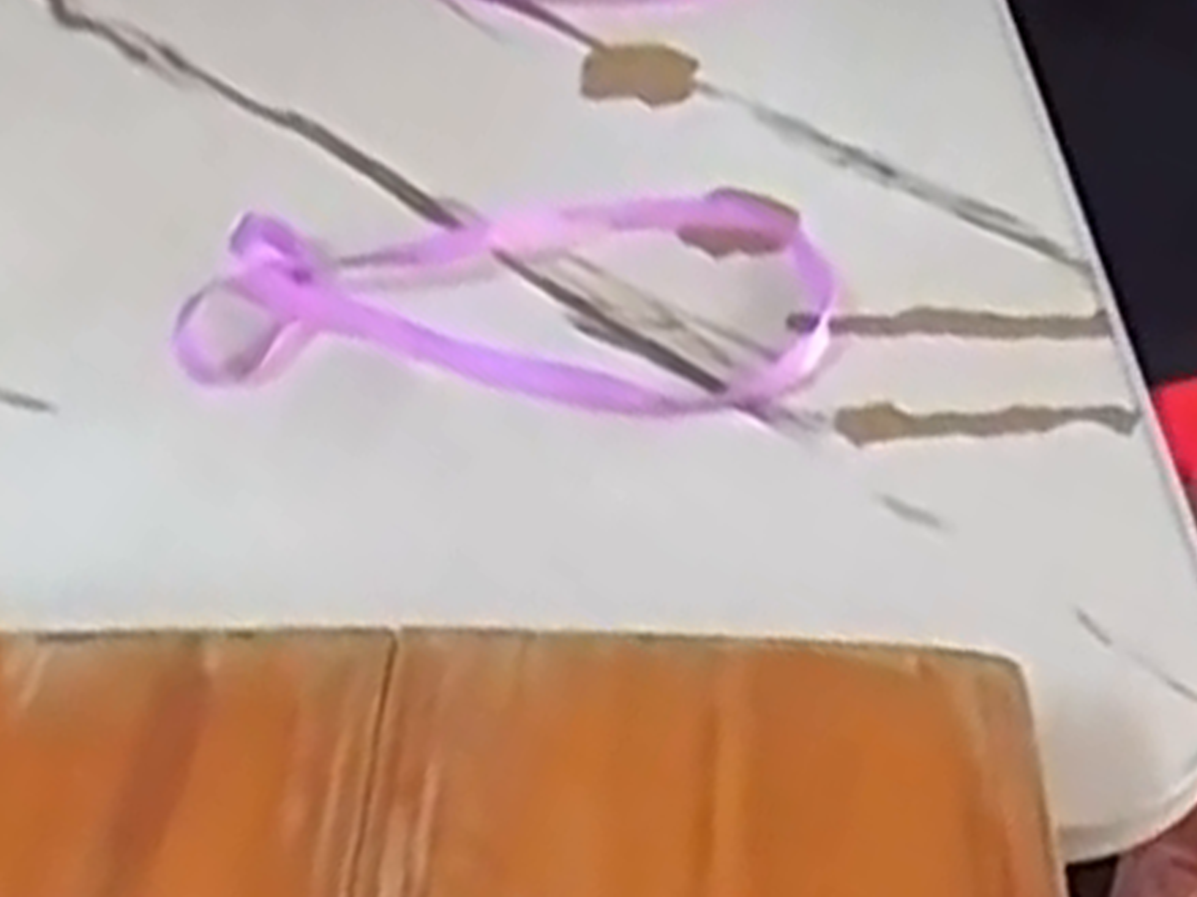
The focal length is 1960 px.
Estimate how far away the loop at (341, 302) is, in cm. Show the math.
Edges: (172, 331), (837, 293)
Actual size ≈ 20.1 cm
Size in pixels = √((837 − 172)² + (331 − 293)²) = 666 px
Depth = focal length × actual size ÷ size in pixels = 1960 × 20.1 ÷ 666 = 59.2 cm
